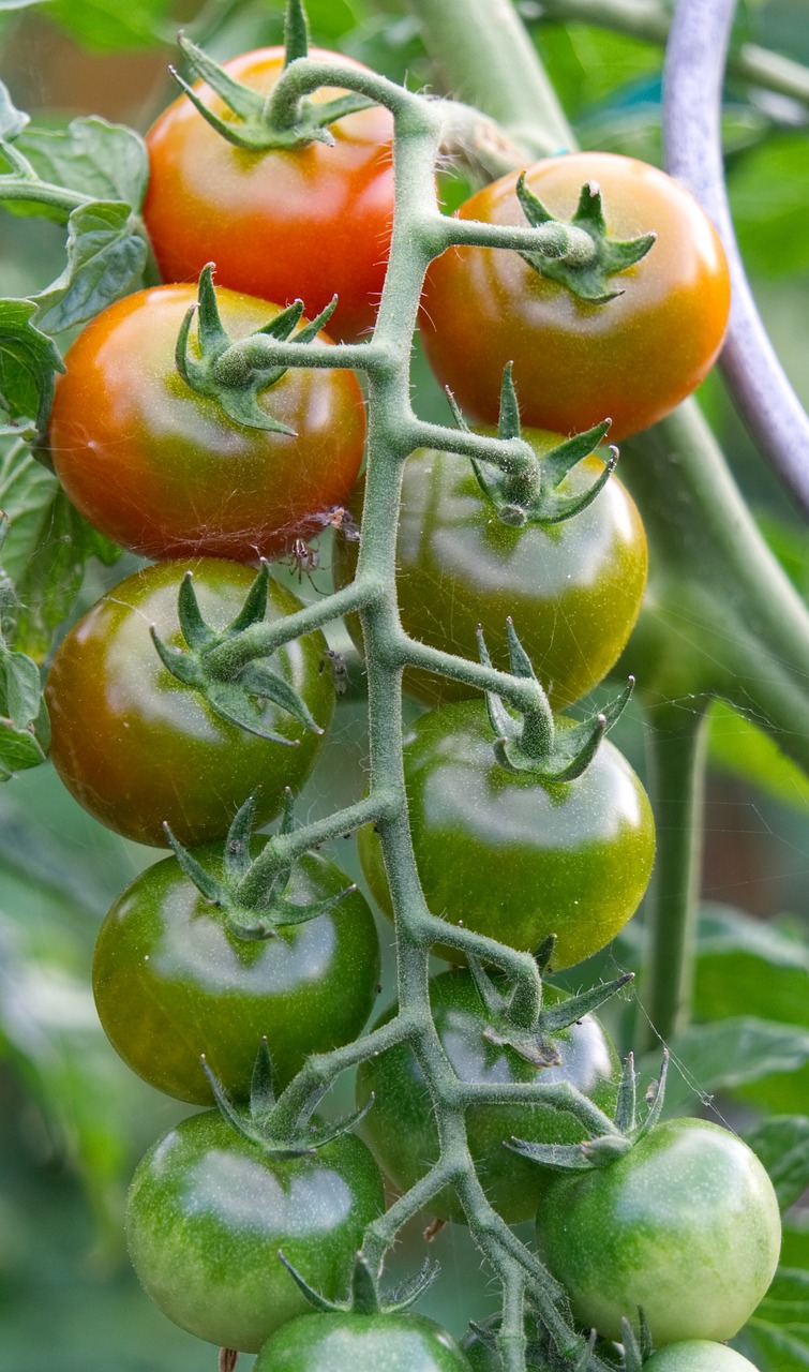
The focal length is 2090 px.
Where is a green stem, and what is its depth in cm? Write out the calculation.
Position in the image: (673, 867)
Edge pixels: (665, 1038), (685, 703)
Span in the image = √((685 - 665)² + (1038 - 703)²) = 336 px
Real span ≈ 4.4 cm
Distance from the camera = focal length × real span / span in the image = 2090 × 4.4 / 336 = 27.4 cm
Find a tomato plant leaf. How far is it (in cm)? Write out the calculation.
Position in the image: (93, 265)
Edge pixels: (53, 332), (129, 209)
Span in the image = √((129 - 53)² + (332 - 209)²) = 145 px
Real span ≈ 1.5 cm
Distance from the camera = focal length × real span / span in the image = 2090 × 1.5 / 145 = 21.6 cm
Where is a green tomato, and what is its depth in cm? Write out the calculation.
Position in the image: (513, 573)
Edge pixels: (338, 538), (639, 607)
Span in the image = √((639 - 338)² + (607 - 538)²) = 309 px
Real span ≈ 3.1 cm
Distance from the camera = focal length × real span / span in the image = 2090 × 3.1 / 309 = 21.0 cm
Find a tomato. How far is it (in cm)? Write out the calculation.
Position in the image: (192, 442)
Edge pixels: (55, 392), (348, 491)
Span in the image = √((348 - 55)² + (491 - 392)²) = 309 px
Real span ≈ 3.1 cm
Distance from the camera = focal length × real span / span in the image = 2090 × 3.1 / 309 = 21.0 cm
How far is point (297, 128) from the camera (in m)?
0.21
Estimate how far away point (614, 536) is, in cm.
21.1
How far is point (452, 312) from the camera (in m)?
0.22
